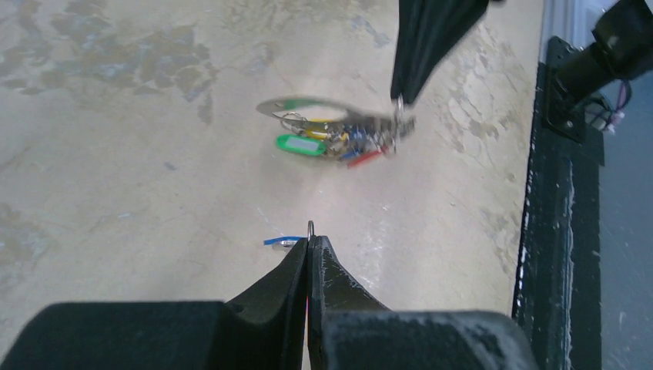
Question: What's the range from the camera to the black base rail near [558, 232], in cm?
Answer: 40.6 centimeters

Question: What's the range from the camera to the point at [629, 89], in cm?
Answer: 47.0 centimeters

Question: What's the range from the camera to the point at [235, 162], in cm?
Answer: 30.6 centimeters

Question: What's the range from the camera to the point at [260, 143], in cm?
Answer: 32.1 centimeters

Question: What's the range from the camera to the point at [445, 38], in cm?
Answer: 18.8 centimeters

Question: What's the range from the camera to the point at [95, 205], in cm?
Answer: 25.7 centimeters

